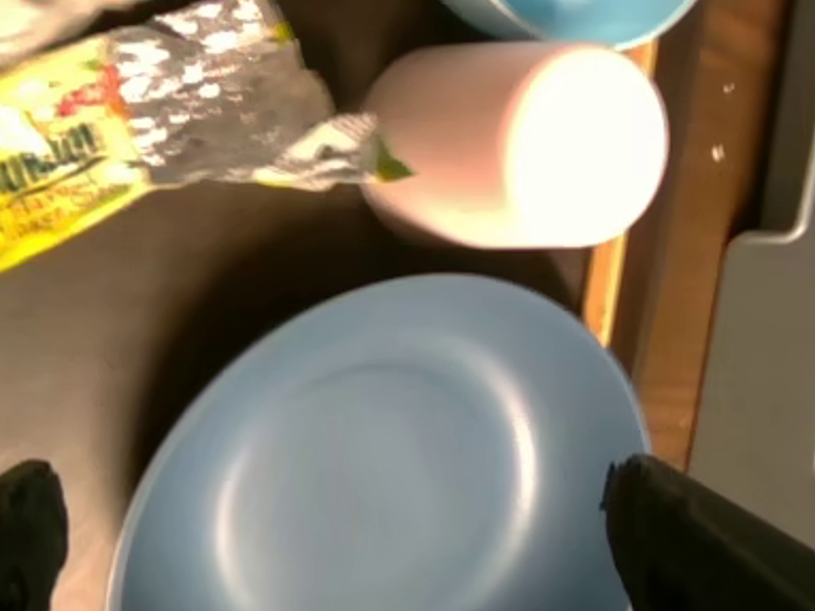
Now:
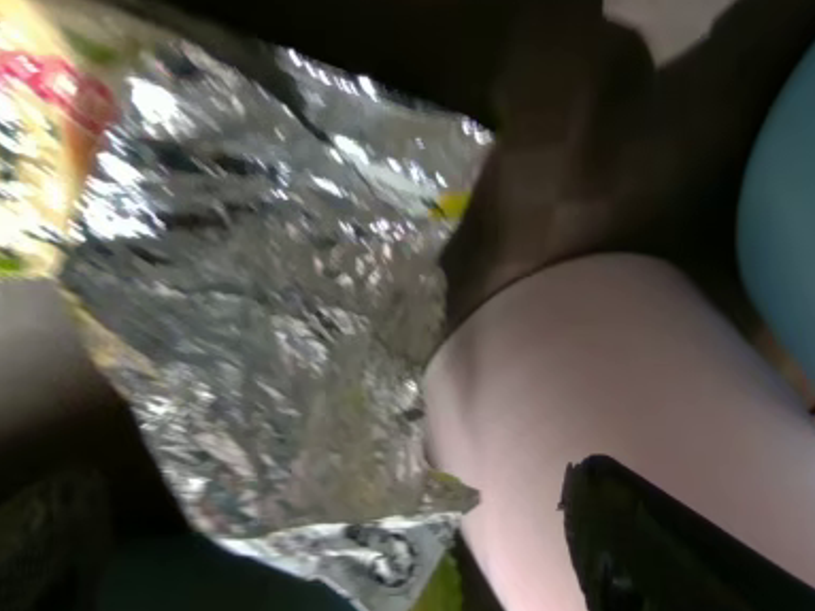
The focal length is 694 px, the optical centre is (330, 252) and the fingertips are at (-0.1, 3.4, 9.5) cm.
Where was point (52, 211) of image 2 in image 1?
[123, 152]
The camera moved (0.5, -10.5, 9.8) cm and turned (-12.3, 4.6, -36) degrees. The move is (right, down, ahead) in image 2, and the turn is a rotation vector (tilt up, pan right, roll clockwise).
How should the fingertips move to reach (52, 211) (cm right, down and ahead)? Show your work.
Match in image 1: (123, 152)
Lens distortion: small
Corrected for the turn = (123, 152) rotated by (12.3, -4.6, 36) degrees = (204, -136)
Parallax in y = -136 - 211 = -347 px
Pixels from centre = -136 - 252 = -388 px
Depth = (focal length × move down - pixels from centre × move ahead) / parallax = (694 × (-10.5) - (-388) × 9.8) / (-347) = (-7287 - (-3802.4)) / (-347) = -3484.6 / (-347) = 10.0 cm
Right of the camera = (x - centre x) × depth / focal length = (52 - 330) × 10.0 / 694 = -4.0 cm
Down from the camera = (y - centre y) × depth / focal length = (211 - 252) × 10.0 / 694 = -0.6 cm
Offset = (right, down, depth) - fingertips = (-4.0, -0.6, 10.0) - (-0.1, 3.4, 9.5) = (-3.9, -4.0, 0.5) cm
If I closed now, would that point be between the fingertips? no
